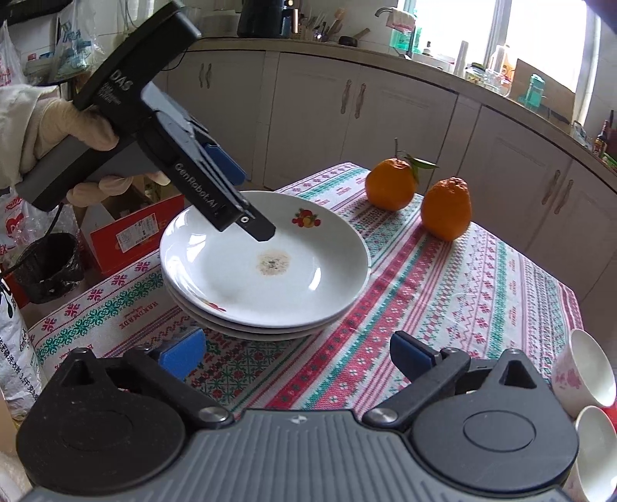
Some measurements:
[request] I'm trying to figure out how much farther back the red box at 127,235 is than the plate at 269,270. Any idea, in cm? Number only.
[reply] 42.8
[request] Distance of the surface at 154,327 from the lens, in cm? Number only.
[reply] 21.2
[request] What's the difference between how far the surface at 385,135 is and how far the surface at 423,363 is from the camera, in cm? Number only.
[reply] 86.8
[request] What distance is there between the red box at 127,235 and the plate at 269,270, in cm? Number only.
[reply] 62.2
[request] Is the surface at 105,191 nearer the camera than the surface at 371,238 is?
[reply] Yes.
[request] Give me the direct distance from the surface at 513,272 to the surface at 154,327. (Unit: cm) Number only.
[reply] 49.7
